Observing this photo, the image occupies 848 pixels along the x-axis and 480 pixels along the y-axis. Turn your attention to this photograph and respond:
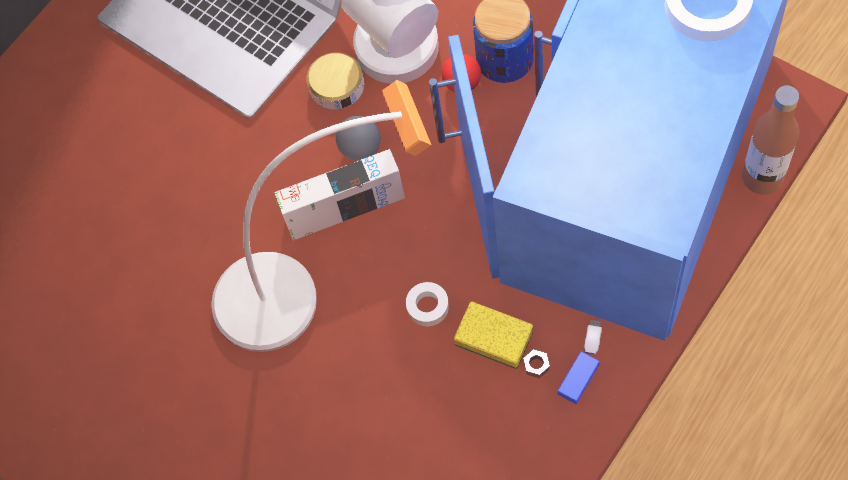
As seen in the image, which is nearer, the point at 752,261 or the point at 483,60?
the point at 483,60

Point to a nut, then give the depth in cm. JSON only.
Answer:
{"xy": [539, 356], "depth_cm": 192.4}

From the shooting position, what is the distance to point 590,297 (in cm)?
190.0

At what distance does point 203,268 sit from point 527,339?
0.486 meters

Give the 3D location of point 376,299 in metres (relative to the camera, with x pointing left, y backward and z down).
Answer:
(0.068, -1.994, 0.085)

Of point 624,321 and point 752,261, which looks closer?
point 624,321

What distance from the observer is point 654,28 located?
1815mm

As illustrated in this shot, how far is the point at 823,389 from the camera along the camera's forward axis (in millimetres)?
2756

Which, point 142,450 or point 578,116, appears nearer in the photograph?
point 578,116

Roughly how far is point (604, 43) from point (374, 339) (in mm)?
522

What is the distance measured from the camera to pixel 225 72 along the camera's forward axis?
7.079 ft

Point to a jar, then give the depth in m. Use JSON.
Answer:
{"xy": [503, 39], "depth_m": 2.013}

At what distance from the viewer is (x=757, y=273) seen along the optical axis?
2867mm

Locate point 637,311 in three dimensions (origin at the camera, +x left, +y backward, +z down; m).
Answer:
(-0.287, -1.877, 0.096)

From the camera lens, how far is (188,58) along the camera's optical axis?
2.174 metres

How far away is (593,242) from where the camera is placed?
1734mm

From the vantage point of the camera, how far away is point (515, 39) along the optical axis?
201.9 cm

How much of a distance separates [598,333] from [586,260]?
180mm

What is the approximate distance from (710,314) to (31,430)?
1439mm
